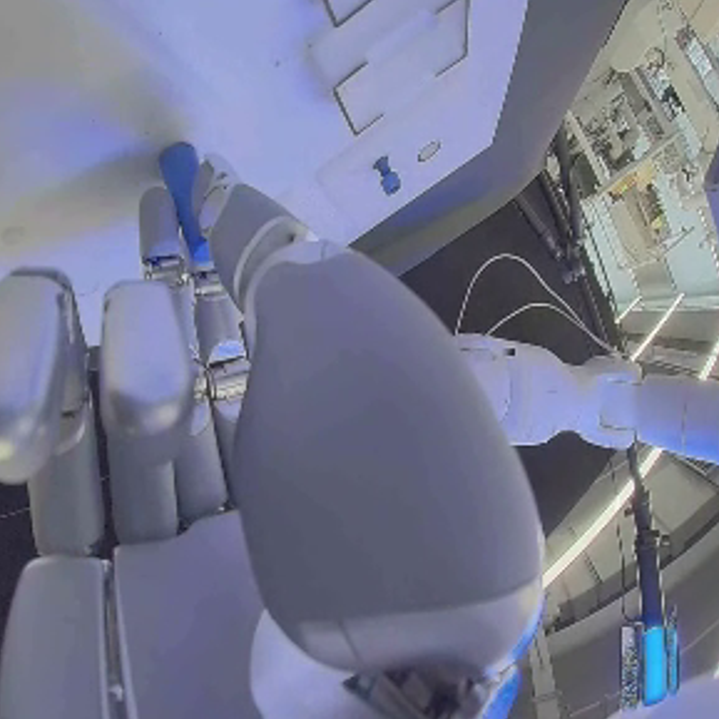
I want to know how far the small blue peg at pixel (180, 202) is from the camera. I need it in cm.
11.0 cm
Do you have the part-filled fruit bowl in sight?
Nope
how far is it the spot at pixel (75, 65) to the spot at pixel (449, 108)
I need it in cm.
22.5 cm
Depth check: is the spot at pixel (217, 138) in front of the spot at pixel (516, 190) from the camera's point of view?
Yep
